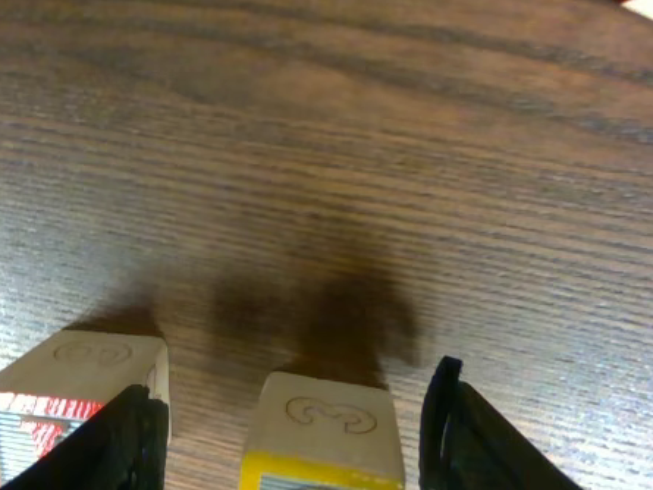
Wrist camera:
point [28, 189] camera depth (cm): 10.7
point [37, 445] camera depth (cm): 8.7
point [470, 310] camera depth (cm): 10.9
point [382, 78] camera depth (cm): 9.9
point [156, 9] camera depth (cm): 9.7
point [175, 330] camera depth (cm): 11.4
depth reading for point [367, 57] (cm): 9.8
